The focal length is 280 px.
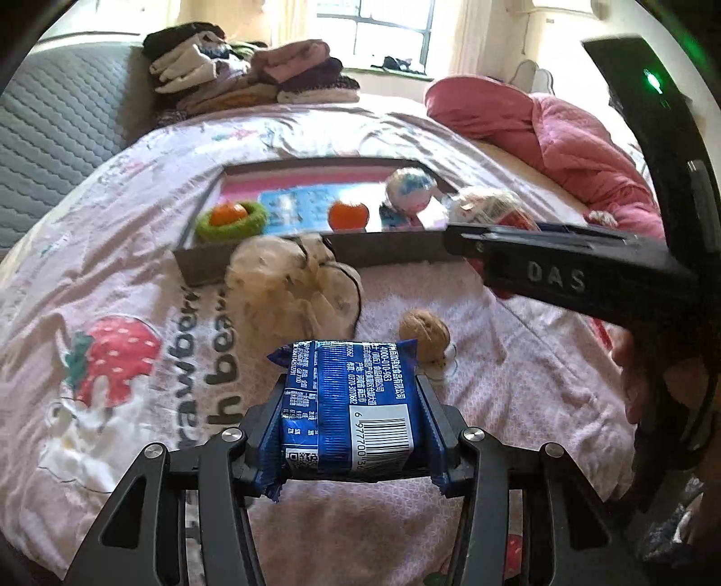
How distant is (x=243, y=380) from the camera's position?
0.16 metres

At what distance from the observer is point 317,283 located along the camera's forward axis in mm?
173

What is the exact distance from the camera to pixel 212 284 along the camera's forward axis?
0.21 m

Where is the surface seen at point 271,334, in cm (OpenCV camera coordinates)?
(-5.2, 1.6, 16.4)

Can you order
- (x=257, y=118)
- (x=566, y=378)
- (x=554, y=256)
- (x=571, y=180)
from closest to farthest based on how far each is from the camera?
(x=554, y=256) < (x=566, y=378) < (x=571, y=180) < (x=257, y=118)

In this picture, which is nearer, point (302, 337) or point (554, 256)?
point (554, 256)

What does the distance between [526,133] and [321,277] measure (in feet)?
2.94

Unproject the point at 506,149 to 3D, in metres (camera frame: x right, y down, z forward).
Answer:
(0.500, -0.529, 0.716)

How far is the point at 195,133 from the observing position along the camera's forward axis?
56.6 cm

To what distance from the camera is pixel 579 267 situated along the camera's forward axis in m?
0.06

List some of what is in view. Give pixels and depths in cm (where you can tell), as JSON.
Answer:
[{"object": "walnut", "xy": [424, 334]}, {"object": "blue snack packet", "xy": [349, 413], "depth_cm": 9.3}]

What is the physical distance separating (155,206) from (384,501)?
0.42 metres

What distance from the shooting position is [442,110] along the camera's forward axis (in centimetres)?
74.4

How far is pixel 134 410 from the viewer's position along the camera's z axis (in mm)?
129

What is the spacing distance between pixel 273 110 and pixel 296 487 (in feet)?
3.26

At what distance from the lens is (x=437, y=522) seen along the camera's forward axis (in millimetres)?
108

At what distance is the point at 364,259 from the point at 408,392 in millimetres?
155

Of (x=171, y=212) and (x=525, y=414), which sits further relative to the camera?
(x=171, y=212)
